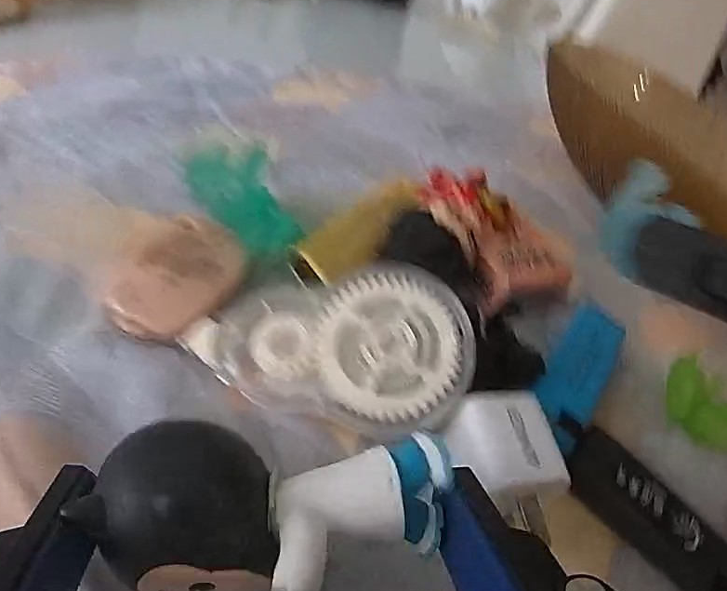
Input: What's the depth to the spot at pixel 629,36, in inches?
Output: 51.6 in.
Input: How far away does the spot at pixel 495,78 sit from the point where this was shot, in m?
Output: 0.481 m.
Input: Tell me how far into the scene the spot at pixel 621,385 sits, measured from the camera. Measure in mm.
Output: 220 mm.
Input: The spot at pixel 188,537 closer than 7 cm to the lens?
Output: No.
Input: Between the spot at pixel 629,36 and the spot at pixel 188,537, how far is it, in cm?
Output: 161.7 cm.
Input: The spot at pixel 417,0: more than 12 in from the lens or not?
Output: Yes.
